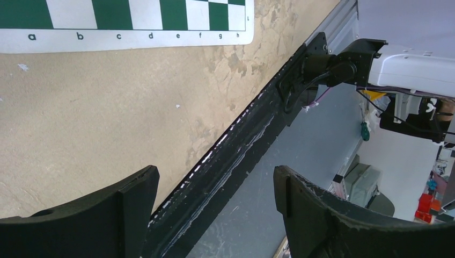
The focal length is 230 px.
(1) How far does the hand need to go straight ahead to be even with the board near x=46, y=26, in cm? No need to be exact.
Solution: 13 centimetres.
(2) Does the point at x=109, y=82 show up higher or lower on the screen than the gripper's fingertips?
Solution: Higher.
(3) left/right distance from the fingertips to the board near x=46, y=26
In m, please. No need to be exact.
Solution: 0.16 metres to the left.
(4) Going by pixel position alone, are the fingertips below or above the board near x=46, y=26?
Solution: Below.
